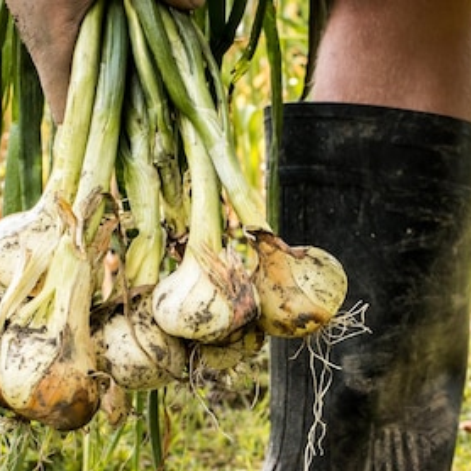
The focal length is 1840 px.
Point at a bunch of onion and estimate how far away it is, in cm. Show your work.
Position in the image: (141, 270)
Endpoints: (138, 77), (138, 388)
Span in pixels = 388 - 77 = 311 px
Actual span ≈ 17.1 cm
Distance = focal length · actual span / span in pixels = 1840 · 17.1 / 311 = 101.2 cm
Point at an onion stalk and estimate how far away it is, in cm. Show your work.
Position in the image: (205, 266)
Endpoints: (185, 119), (205, 343)
Span in pixels = √((205 - 185)² + (343 - 119)²) = 225 px
Actual span ≈ 12.0 cm
Distance = focal length · actual span / span in pixels = 1840 · 12.0 / 225 = 98.1 cm
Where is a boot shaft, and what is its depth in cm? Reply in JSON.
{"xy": [400, 287], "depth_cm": 124.4}
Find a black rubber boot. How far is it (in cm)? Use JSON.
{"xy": [365, 414], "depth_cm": 126.0}
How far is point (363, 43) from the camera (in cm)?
123.8
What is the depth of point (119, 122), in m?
1.043
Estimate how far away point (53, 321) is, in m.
0.969
